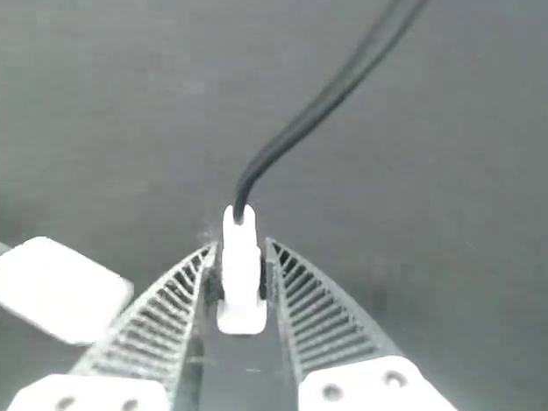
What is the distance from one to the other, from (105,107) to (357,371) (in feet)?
0.659

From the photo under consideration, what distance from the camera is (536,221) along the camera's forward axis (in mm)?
211

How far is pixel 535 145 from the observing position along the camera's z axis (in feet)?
0.747

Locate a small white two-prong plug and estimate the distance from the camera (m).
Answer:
(241, 276), 0.124 m

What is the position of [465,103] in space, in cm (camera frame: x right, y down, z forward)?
(11.4, -6.1, 23.5)

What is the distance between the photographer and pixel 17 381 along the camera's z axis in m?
0.174

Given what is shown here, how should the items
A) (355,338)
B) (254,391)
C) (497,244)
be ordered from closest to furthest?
1. (355,338)
2. (254,391)
3. (497,244)

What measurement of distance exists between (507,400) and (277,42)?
0.742 ft

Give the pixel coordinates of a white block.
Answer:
[55,291]

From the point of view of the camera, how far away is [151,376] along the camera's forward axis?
0.081 metres

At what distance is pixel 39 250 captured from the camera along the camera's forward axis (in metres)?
0.185

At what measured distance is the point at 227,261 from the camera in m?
0.124

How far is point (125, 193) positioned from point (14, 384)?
0.320ft

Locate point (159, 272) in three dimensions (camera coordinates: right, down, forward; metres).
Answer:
(-0.055, 0.033, 0.192)

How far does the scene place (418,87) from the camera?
0.779ft

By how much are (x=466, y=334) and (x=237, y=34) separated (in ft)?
0.688

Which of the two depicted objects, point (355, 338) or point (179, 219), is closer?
point (355, 338)

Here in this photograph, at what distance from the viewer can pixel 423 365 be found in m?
0.182
